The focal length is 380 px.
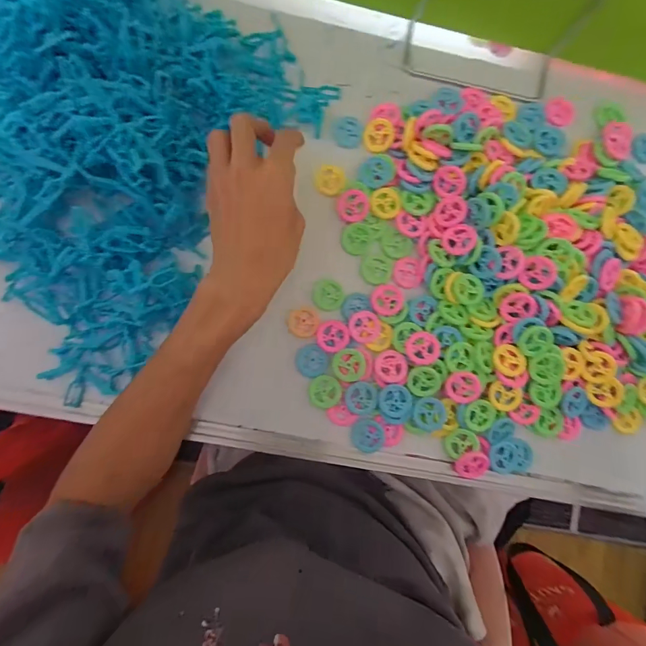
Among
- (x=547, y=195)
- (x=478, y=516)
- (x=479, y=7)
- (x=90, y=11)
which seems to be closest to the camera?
(x=90, y=11)

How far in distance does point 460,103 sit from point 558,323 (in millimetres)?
235

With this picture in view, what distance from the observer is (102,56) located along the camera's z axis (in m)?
0.31

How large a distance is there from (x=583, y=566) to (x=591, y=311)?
2.713 ft

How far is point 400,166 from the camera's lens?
0.36 metres

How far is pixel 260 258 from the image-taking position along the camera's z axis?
0.27 meters

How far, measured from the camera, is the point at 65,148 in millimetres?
304

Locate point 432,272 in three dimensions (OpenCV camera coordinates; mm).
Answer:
(103, -48, 361)

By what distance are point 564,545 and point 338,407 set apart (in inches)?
34.25

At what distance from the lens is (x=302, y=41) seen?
380mm

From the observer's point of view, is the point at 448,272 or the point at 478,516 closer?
the point at 448,272

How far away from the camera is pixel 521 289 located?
13.64 inches

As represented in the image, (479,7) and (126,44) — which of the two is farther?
(479,7)

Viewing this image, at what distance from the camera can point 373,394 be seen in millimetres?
351

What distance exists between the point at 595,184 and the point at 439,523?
405 millimetres

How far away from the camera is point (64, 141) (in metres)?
0.30

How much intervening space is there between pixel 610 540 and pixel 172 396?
1049mm

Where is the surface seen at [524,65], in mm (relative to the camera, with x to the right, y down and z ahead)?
(210, -269, 402)

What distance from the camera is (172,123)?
12.44 inches

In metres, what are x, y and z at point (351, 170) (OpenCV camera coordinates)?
(0.029, -0.153, 0.387)

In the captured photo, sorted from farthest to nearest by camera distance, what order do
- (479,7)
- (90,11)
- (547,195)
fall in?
(479,7), (547,195), (90,11)

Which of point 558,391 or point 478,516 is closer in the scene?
point 558,391

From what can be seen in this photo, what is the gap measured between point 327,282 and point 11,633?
1.029ft
